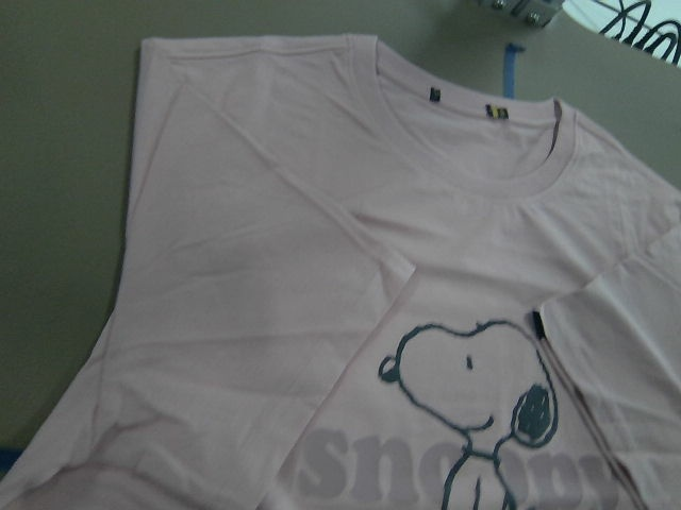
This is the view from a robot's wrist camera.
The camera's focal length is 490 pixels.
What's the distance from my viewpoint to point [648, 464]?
321 millimeters
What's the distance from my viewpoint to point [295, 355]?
272 millimeters
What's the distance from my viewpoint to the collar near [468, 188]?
346 millimeters
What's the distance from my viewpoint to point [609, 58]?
439 millimeters
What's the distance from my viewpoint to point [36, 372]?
232 millimeters
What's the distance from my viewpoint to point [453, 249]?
327 millimeters
